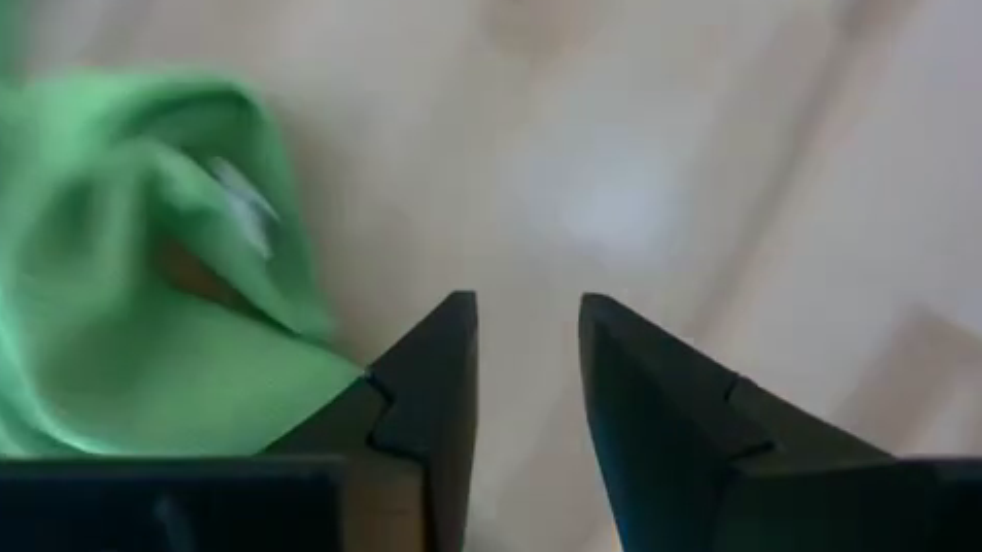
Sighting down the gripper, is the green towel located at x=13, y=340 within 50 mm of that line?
No.
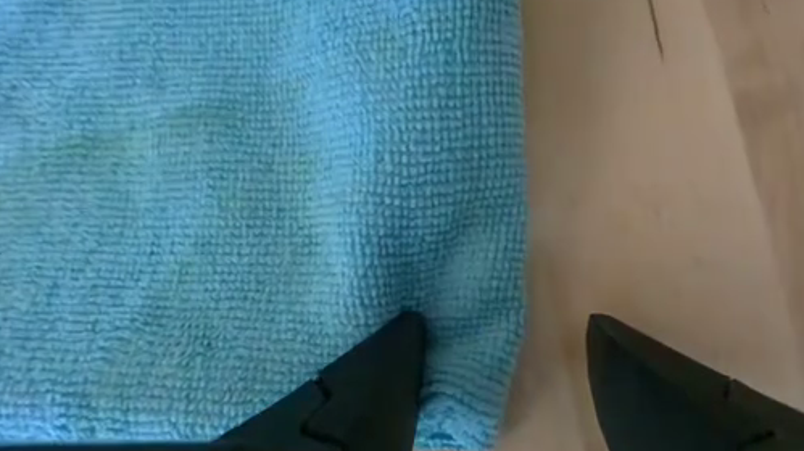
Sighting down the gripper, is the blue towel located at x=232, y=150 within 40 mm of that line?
No.
